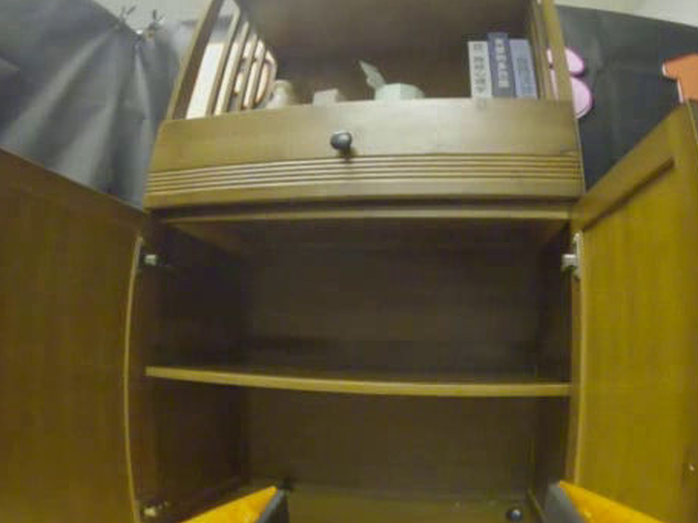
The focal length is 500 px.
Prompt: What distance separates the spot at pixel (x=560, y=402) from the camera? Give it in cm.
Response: 59.7 cm

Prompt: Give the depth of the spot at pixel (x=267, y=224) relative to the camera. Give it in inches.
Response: 25.5 in

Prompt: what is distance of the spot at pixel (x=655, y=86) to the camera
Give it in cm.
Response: 95.3 cm

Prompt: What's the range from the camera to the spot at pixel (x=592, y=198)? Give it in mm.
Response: 459 mm

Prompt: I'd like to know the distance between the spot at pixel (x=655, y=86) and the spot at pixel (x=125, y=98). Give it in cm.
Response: 133.6 cm

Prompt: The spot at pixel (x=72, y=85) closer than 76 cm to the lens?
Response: nope

